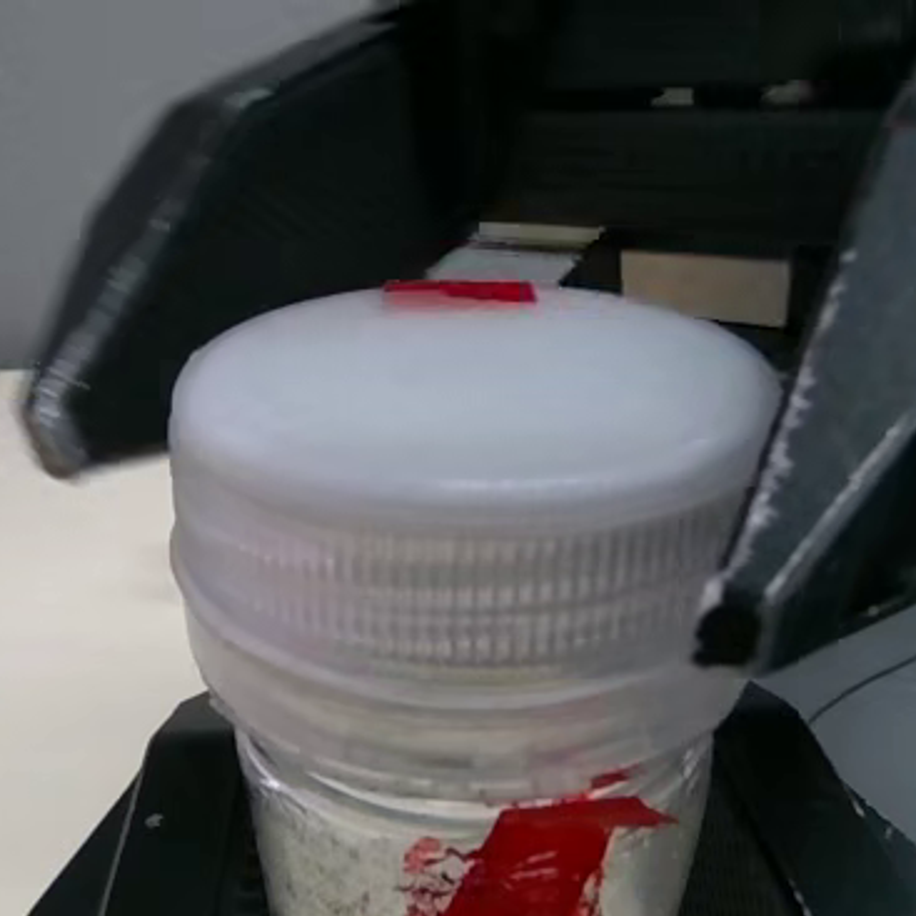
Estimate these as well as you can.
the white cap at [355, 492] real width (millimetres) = 32
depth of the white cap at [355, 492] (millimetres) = 51
